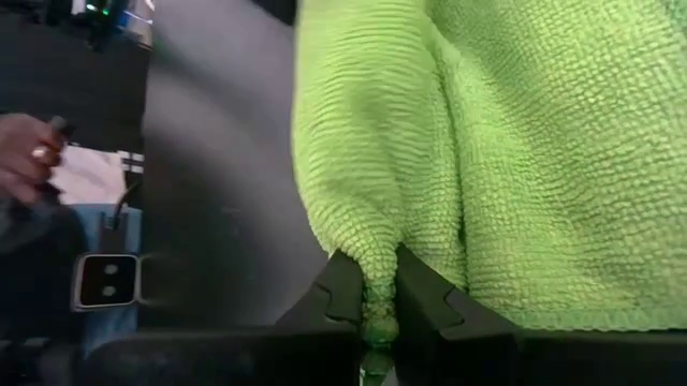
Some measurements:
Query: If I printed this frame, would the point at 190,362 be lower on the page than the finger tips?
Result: yes
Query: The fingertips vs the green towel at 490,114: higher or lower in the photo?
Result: lower
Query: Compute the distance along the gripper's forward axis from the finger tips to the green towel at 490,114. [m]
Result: 0.023 meters
